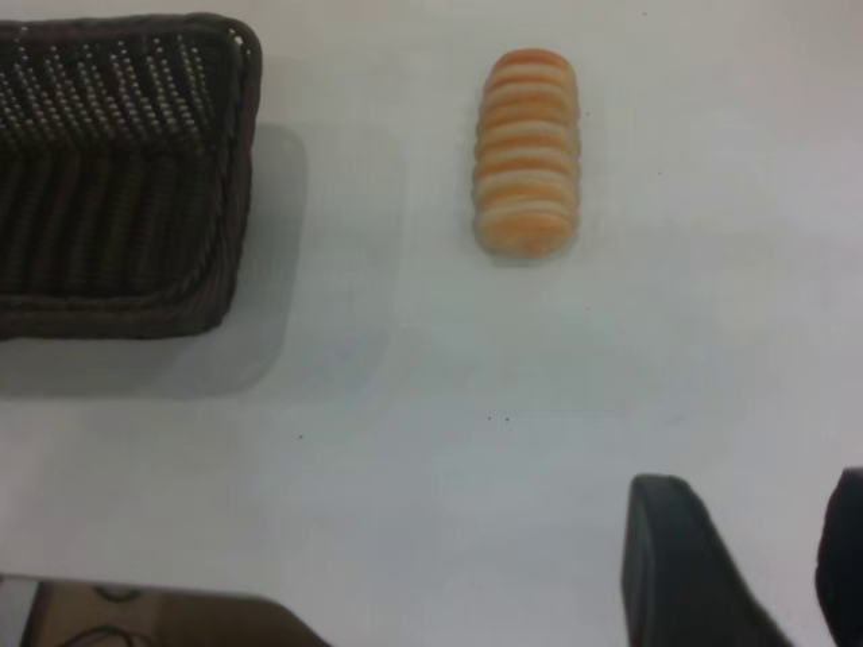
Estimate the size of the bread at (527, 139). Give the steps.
True size ≈ 12.8 cm
Edge pixels: (527, 49), (527, 258)
Apparent size = 258 − 49 = 209 px
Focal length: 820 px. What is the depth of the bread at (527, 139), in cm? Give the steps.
Depth = focal length × true size ÷ apparent size = 820 × 12.8 ÷ 209 = 50.2 cm
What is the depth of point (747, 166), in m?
0.52
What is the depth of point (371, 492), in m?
0.45
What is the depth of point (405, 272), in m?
0.51
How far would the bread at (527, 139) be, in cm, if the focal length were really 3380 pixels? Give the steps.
Depth = focal length × true size ÷ apparent size = 3380 × 12.8 ÷ 209 = 207.0 cm
